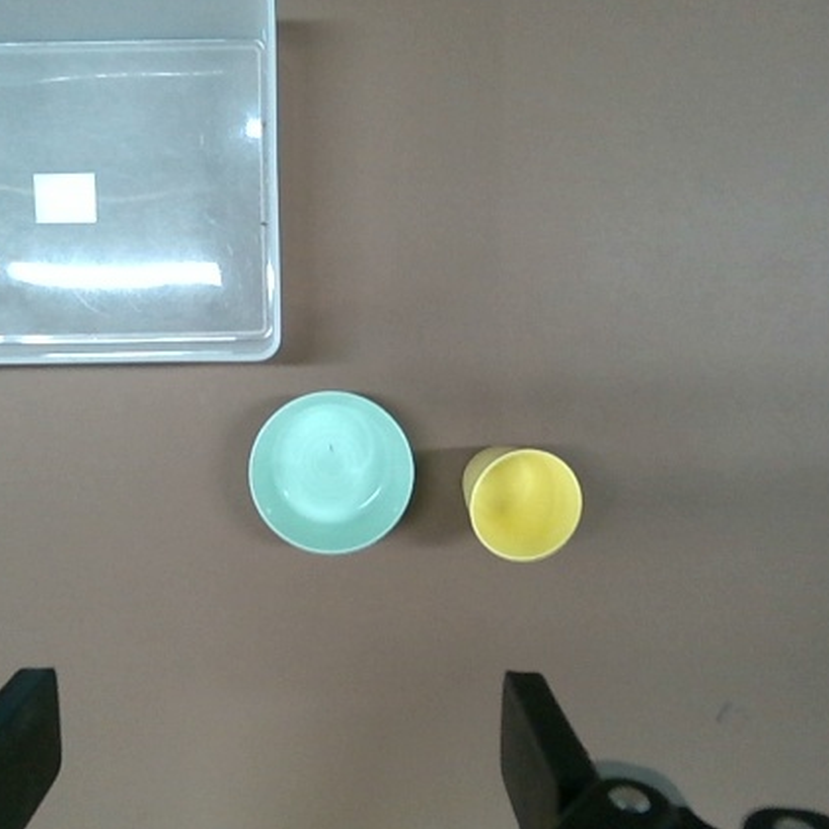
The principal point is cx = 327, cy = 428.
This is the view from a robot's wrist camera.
<question>where is the yellow cup relative to the camera? answer as x, y, z in mm, using x right, y down, z forward.</question>
<answer>(142, 45, 561)</answer>
